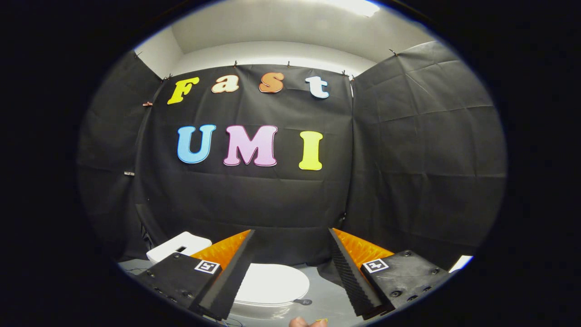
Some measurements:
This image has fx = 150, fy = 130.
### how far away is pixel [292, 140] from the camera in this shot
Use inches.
39.0 inches

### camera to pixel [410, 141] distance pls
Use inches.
26.0 inches

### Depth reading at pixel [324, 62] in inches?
44.2 inches

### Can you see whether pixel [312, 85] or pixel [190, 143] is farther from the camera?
pixel [312, 85]

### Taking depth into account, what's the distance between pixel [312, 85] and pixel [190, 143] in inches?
42.2 inches

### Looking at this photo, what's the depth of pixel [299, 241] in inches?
37.4 inches

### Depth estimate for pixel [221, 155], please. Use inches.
35.2 inches

